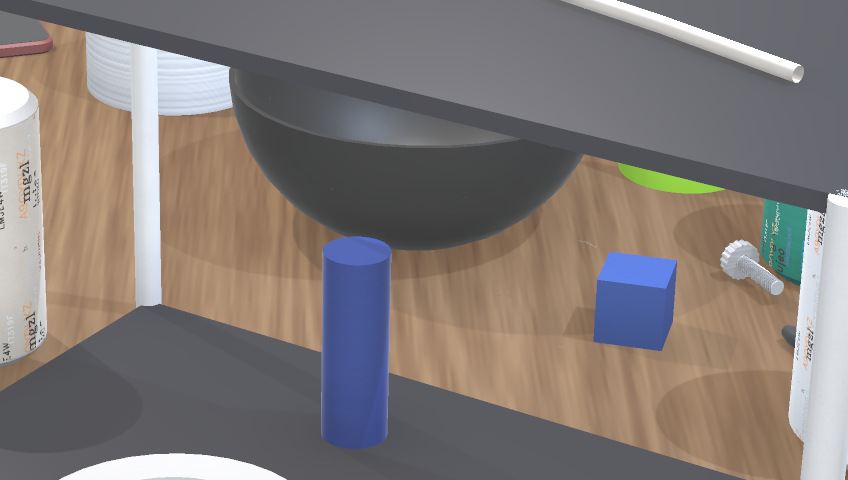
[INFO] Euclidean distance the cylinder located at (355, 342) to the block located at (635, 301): 0.17 m
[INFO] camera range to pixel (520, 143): 1.26 m
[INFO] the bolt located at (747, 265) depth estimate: 1.30 m
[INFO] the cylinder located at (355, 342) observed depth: 1.11 m
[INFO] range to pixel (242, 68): 0.79 m
